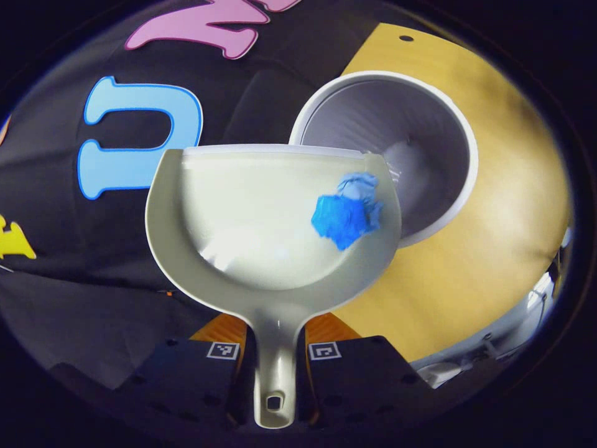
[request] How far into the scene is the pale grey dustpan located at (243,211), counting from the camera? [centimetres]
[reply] Around 13.8 cm.
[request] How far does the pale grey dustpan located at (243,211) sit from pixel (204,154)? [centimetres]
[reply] 6.0 cm or so.
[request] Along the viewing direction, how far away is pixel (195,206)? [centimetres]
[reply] It's roughly 13.3 cm from the lens.
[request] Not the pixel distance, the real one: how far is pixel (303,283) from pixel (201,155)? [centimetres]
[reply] Just about 13.4 cm.
